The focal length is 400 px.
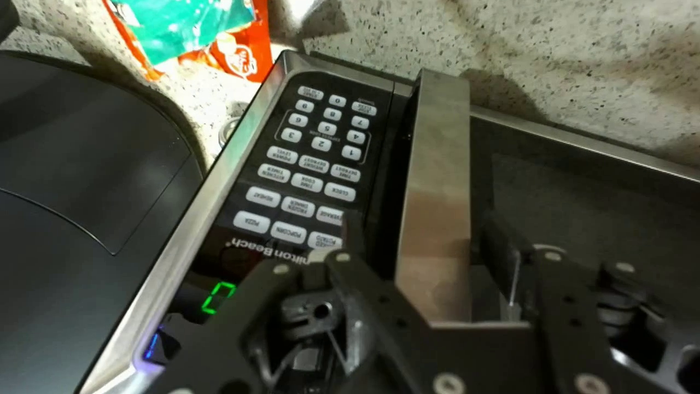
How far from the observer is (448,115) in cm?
22.3

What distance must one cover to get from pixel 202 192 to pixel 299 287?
0.117 m

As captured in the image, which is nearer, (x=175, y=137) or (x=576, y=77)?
(x=576, y=77)

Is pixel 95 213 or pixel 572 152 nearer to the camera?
pixel 572 152

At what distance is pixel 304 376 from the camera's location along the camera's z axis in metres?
0.164

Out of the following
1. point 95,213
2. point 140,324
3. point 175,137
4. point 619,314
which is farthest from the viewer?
point 175,137

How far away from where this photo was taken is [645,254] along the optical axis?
248mm

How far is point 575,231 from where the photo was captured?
9.74 inches

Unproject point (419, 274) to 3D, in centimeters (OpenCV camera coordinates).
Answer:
(2.7, 3.1, 16.3)

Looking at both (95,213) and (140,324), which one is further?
(95,213)

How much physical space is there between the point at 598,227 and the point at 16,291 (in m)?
0.389

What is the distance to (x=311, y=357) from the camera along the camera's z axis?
6.63 inches

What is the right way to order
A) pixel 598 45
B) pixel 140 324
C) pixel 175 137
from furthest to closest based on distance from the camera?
pixel 175 137
pixel 598 45
pixel 140 324

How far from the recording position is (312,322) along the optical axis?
0.384 feet

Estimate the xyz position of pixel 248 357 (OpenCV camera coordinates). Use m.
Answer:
(-0.022, 0.034, 0.086)

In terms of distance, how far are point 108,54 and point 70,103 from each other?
0.199 ft

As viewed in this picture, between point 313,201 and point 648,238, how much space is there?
0.707ft

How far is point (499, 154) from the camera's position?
0.902 ft

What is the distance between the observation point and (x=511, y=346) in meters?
0.090

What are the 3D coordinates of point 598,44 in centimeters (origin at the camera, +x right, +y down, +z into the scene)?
(17.6, -11.0, 28.8)

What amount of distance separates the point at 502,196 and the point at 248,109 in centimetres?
17.1

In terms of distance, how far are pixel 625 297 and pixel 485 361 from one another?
0.055 metres

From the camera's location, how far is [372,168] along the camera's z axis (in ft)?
0.787
